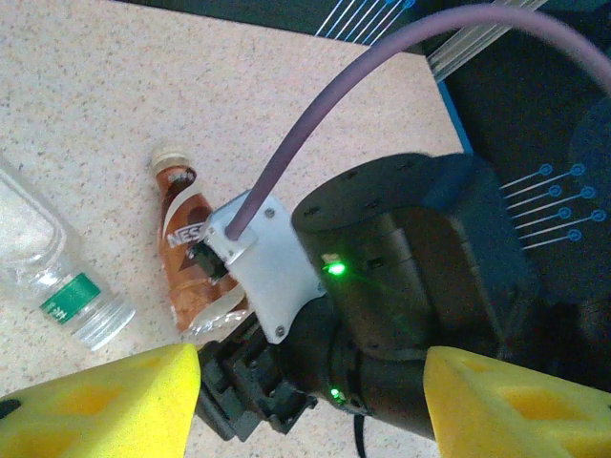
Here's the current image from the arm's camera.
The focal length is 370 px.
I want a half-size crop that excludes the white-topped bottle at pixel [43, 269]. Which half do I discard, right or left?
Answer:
left
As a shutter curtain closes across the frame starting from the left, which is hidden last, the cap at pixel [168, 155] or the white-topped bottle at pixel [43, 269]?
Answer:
the cap
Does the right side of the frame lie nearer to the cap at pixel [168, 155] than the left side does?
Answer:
no
